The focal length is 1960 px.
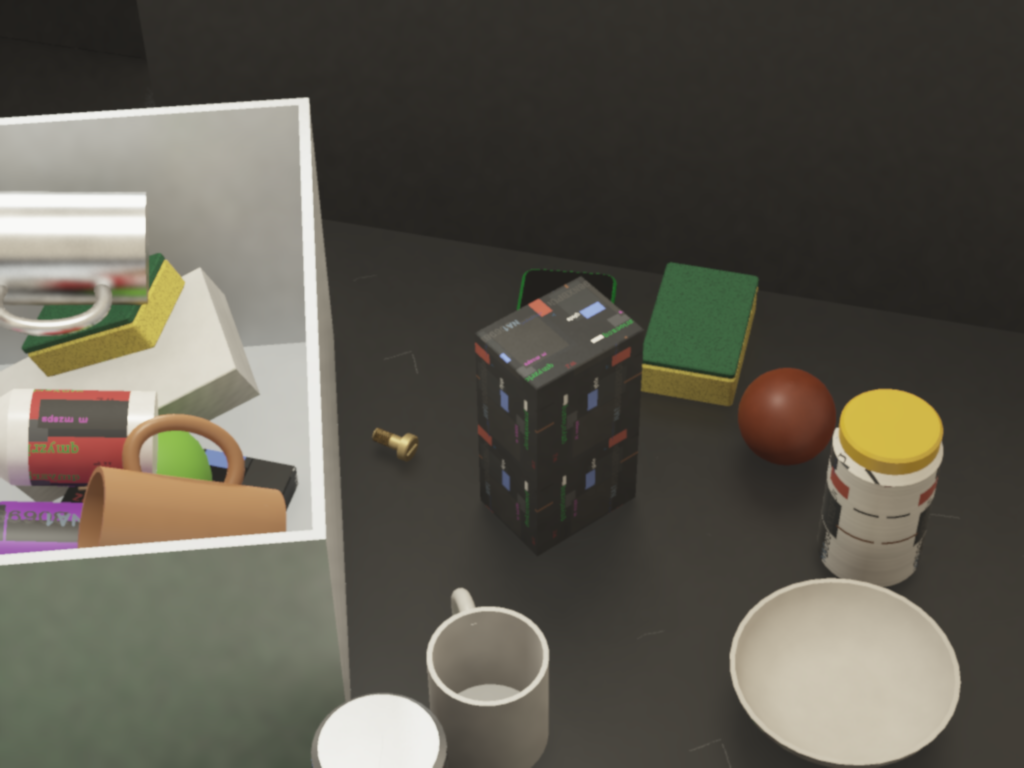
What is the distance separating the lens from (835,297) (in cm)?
179.3

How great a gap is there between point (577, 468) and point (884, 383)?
273 mm

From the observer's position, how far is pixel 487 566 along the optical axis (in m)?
1.296

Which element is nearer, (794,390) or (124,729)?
(124,729)

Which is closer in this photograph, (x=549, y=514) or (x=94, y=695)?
(x=94, y=695)

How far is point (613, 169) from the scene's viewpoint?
5.749ft

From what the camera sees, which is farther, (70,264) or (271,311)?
(271,311)

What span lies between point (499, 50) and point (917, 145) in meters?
0.365

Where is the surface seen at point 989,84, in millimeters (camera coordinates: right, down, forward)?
(388, -243, 1591)

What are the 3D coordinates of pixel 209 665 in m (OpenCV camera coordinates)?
(-0.169, 0.157, 1.095)

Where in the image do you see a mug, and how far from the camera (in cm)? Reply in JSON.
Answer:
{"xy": [489, 672], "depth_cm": 121.5}

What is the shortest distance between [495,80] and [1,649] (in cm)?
81.1

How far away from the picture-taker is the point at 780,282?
1797mm

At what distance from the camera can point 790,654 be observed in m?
1.235

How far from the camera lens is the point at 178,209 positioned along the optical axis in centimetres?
134.1

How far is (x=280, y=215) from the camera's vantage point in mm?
1353

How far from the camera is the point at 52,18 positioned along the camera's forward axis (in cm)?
283.8

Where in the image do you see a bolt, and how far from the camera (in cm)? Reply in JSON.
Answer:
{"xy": [398, 443], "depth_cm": 135.6}

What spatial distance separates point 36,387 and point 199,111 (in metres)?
0.220
